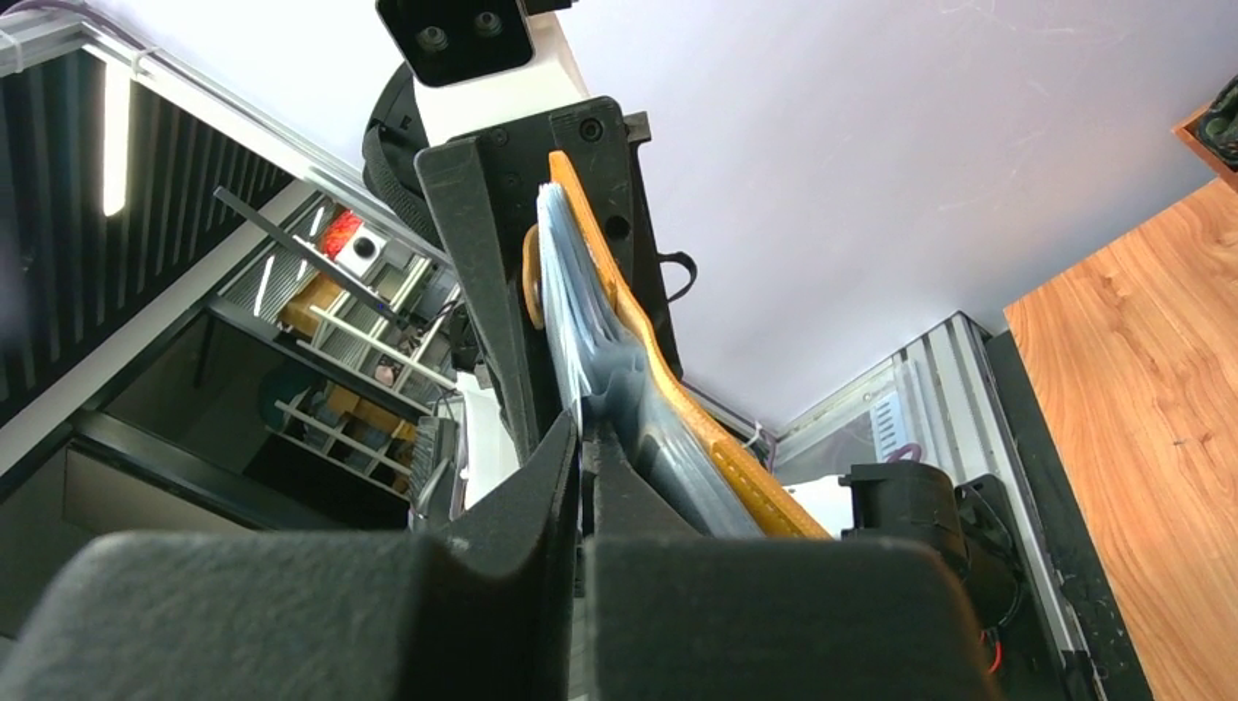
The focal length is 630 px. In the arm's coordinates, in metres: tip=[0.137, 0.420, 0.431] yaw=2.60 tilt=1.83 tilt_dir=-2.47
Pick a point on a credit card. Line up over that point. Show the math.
Credit card: at (577, 314)
Going straight down, the gripper lands: below the picture
Offset right in the picture ≈ 0.020 m
Offset up in the picture ≈ 0.005 m
Picture right, in the arm's axes = (cos(yaw), sin(yaw)) = (cos(2.60), sin(2.60)) = (-0.857, 0.516)
Picture up, in the arm's axes = (-sin(yaw), cos(yaw)) = (-0.516, -0.857)
Move = offset right × picture right + offset up × picture up = 0.020 × (-0.857, 0.516) + 0.005 × (-0.516, -0.857) = (-0.020, 0.006) m
New position = tip + move = (0.137, 0.420) + (-0.020, 0.006) = (0.117, 0.426) m
Distance to move = √((-0.020)² + 0.006²) = 0.021 m
Lined up to begin with (within 0.02 m)? 0.021 ≥ 0.02, so no
